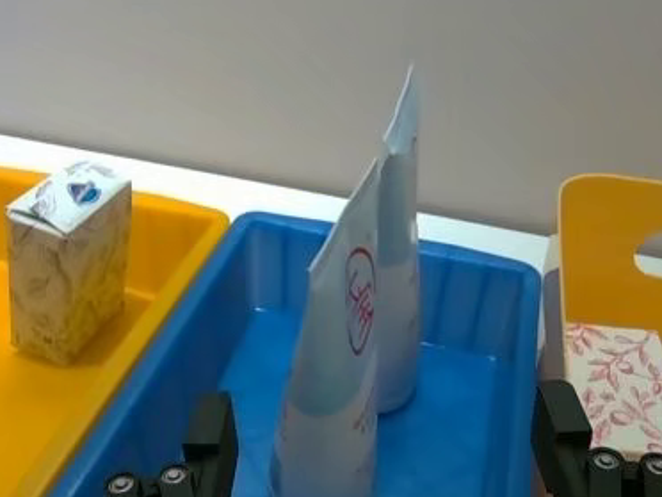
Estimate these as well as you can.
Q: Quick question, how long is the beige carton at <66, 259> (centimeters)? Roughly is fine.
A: approx. 11 centimeters
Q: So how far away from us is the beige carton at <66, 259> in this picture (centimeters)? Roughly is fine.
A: approx. 34 centimeters
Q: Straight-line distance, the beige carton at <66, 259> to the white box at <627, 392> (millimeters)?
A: approx. 301 millimeters
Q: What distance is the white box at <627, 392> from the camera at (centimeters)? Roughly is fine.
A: approx. 38 centimeters
